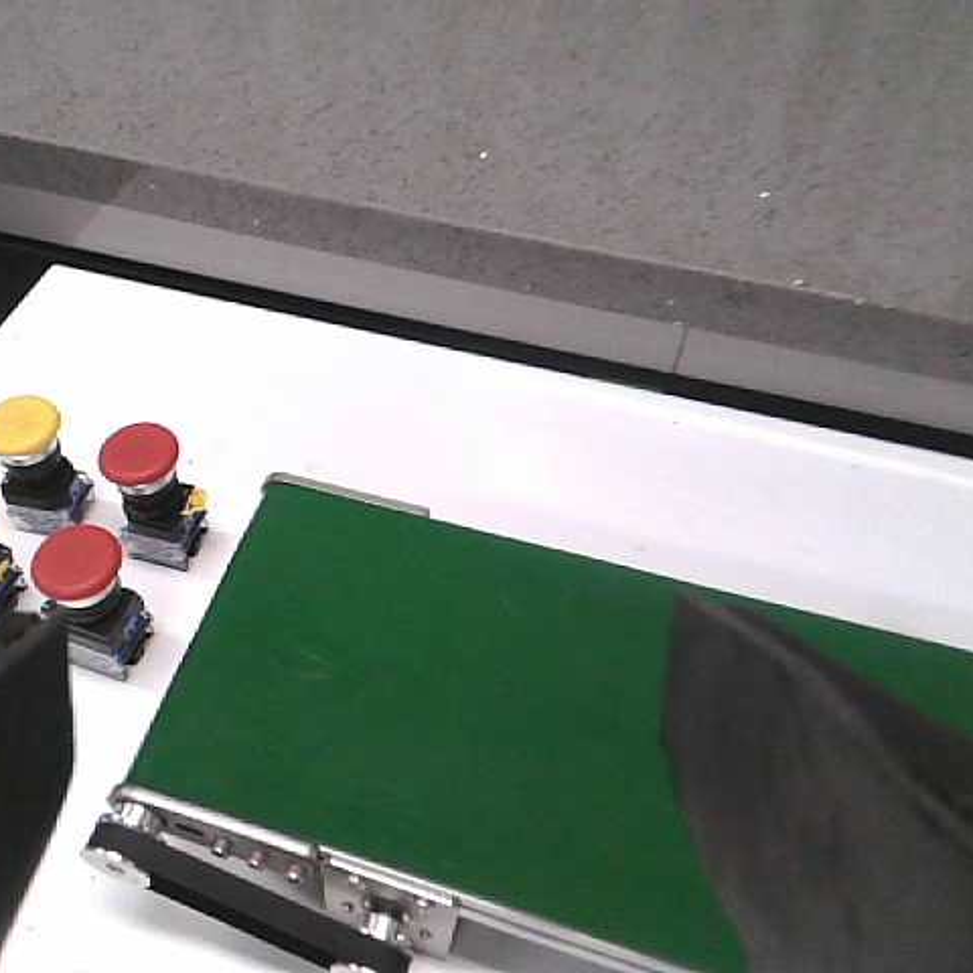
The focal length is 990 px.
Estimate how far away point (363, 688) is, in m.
0.39
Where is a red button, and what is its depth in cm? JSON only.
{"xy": [78, 558], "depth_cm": 42.8}
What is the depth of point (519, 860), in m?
0.35
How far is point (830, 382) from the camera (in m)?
0.56
